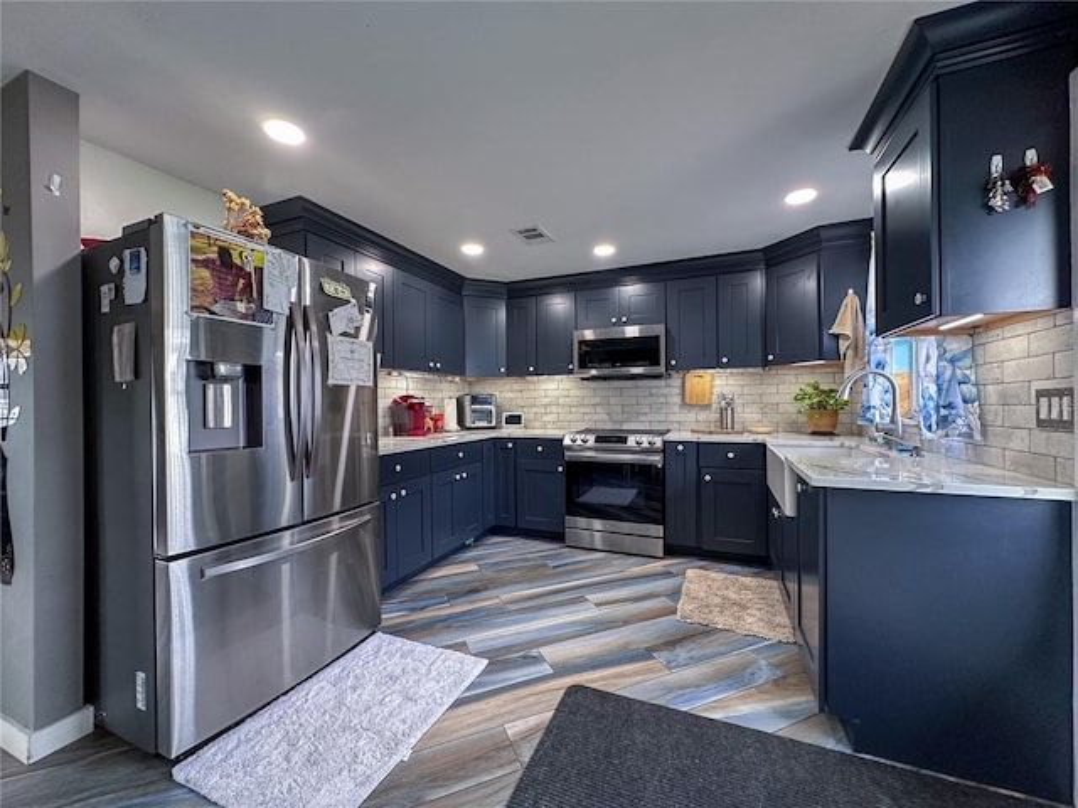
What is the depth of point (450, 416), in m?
4.31
